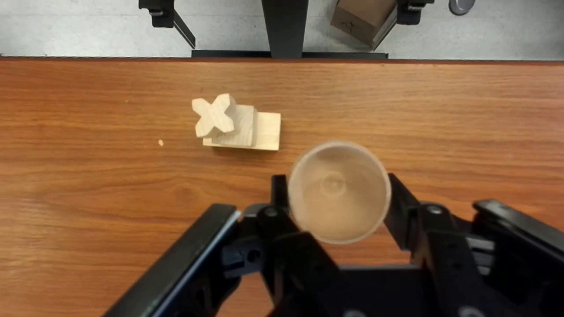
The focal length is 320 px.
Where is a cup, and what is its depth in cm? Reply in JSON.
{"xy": [339, 189], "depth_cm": 16.8}
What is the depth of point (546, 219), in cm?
28.0
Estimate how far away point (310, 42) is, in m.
1.056
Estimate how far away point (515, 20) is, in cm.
100.7
